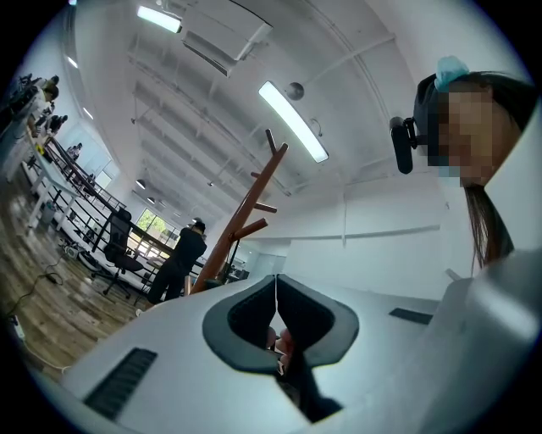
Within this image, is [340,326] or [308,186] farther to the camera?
[308,186]

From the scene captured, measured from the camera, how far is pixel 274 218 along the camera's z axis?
10.079 feet

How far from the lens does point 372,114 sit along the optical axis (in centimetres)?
114.6

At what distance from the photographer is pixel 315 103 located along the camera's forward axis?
4.394ft

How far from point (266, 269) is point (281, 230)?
57.34 inches

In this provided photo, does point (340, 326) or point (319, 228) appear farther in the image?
point (319, 228)

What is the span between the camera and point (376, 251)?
127.9 cm

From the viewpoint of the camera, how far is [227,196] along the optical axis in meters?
4.052

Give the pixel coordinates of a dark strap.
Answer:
[307, 392]

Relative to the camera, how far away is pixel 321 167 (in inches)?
88.40

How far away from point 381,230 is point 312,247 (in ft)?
3.376

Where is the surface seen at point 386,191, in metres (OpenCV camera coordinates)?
(1.729, -0.365, 1.527)

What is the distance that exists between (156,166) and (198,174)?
1.988 meters

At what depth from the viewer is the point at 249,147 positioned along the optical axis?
2.384 meters

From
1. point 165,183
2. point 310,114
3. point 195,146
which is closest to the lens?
point 310,114

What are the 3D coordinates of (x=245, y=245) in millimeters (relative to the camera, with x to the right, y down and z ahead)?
(-824, 931, 3838)

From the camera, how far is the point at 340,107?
4.133 feet

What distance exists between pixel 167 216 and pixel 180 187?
175.2 cm
